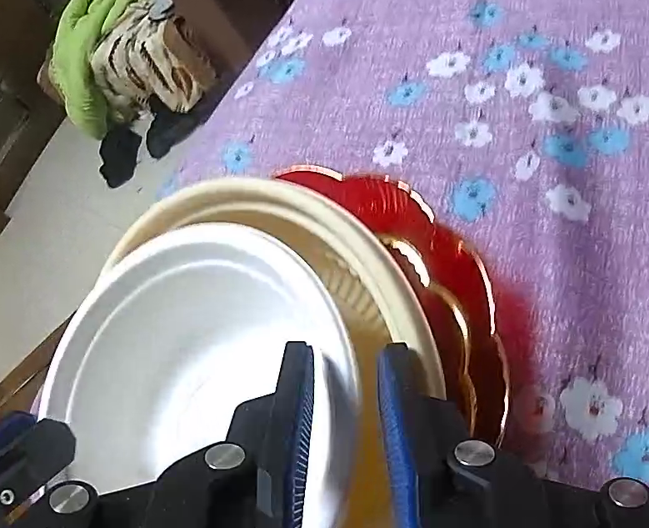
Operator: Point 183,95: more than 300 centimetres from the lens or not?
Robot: nope
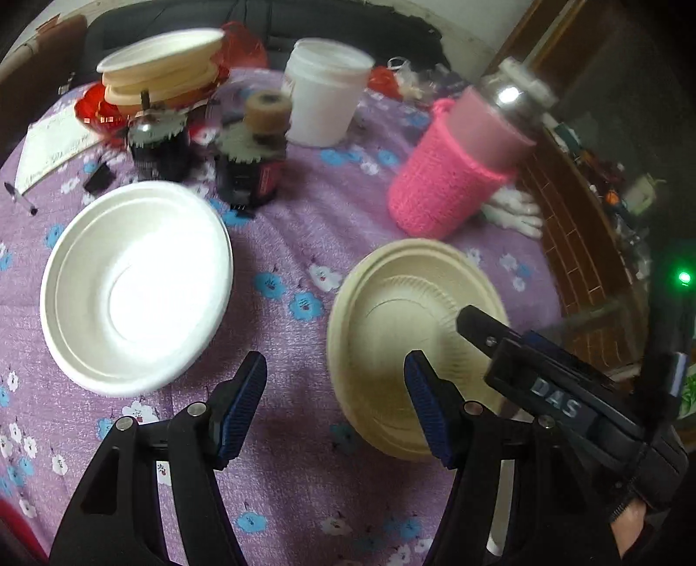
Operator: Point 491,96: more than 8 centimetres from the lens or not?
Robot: yep
